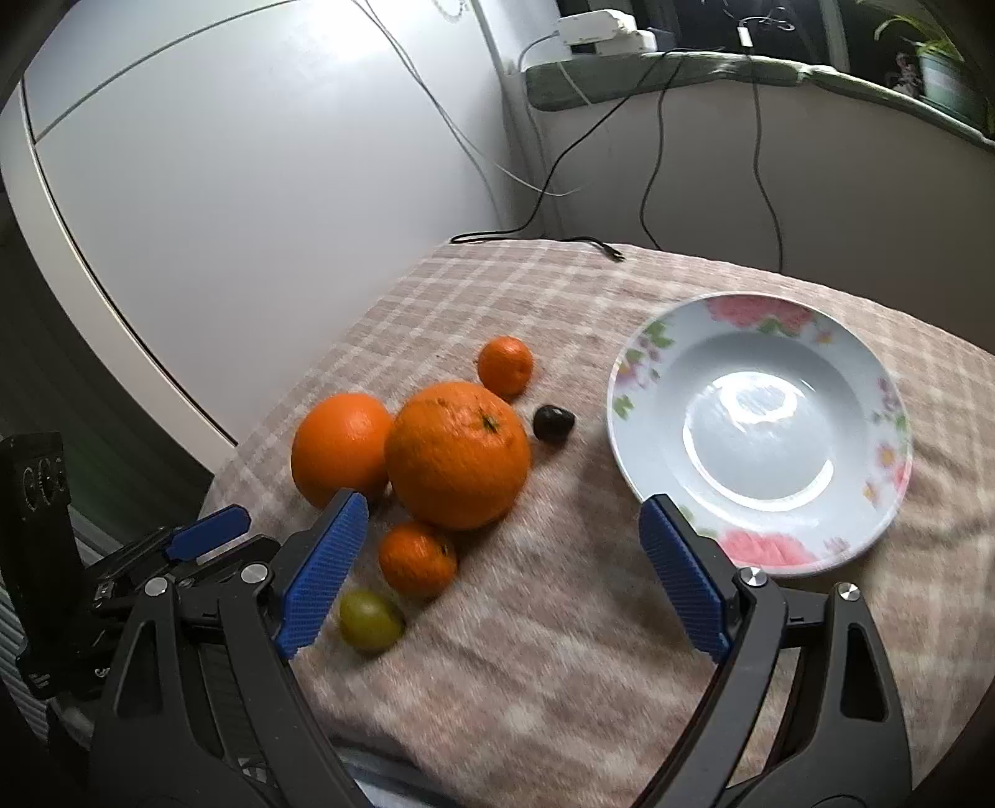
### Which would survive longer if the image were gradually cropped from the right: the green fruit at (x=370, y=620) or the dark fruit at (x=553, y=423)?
the green fruit

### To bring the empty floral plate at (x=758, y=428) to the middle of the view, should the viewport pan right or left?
right

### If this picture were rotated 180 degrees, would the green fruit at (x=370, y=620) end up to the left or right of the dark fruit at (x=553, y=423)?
right

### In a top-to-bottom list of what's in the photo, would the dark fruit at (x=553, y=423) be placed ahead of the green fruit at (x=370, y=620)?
yes

